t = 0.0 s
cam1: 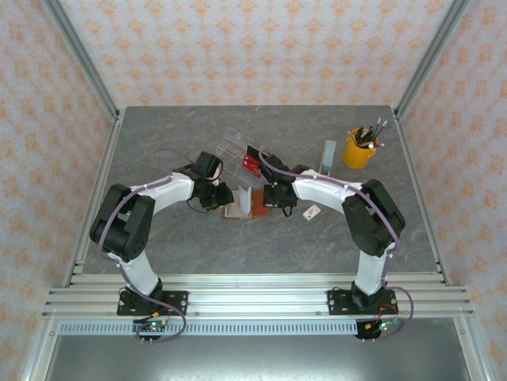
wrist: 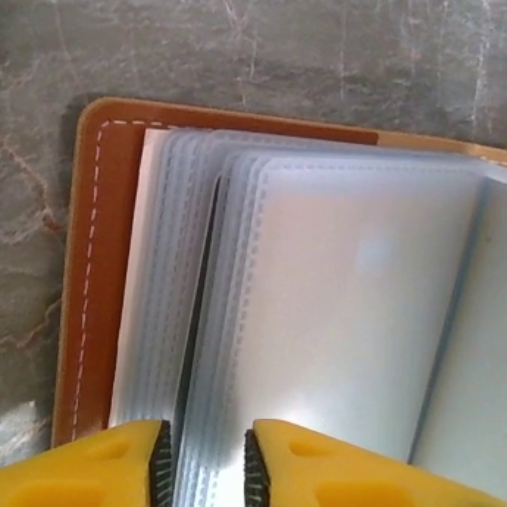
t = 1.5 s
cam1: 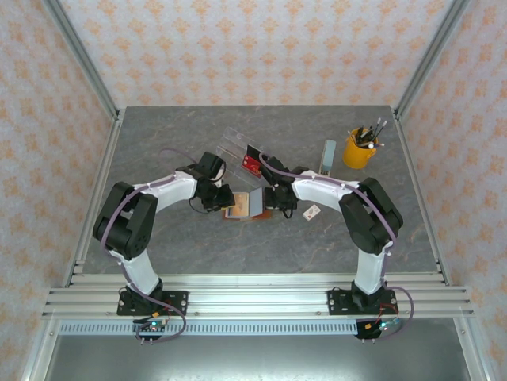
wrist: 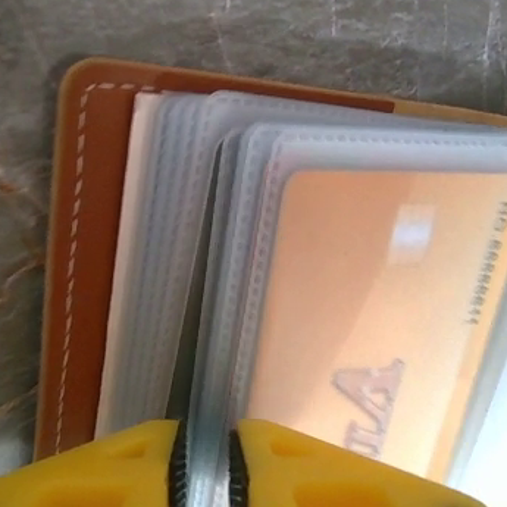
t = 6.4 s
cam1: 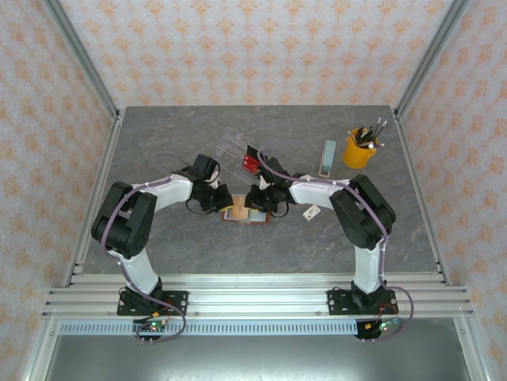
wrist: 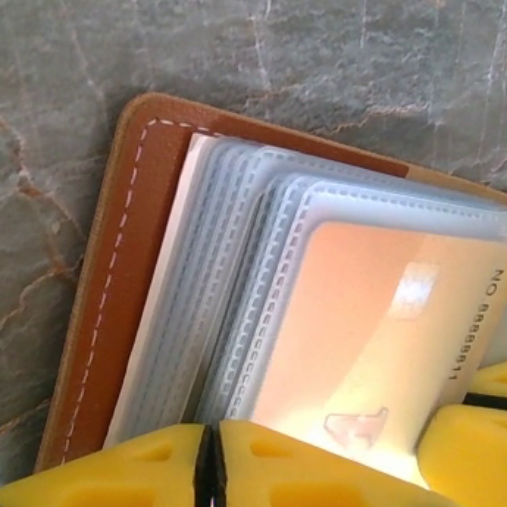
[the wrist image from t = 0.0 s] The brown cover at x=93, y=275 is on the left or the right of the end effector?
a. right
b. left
b.
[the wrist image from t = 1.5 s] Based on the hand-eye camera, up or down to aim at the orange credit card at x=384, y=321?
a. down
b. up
b.
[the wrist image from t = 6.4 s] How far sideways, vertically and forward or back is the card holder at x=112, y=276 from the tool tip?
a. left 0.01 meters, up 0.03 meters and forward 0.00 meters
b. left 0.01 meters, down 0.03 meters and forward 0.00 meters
a.
